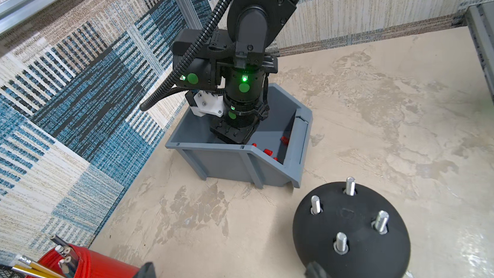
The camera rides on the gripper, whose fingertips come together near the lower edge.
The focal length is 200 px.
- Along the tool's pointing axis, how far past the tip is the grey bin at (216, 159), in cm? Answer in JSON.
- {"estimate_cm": 26.8}
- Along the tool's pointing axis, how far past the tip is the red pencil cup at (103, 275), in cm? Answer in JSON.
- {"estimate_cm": 11.8}
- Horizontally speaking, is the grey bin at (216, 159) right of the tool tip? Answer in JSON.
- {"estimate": false}
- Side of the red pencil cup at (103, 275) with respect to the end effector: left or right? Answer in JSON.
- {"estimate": "left"}
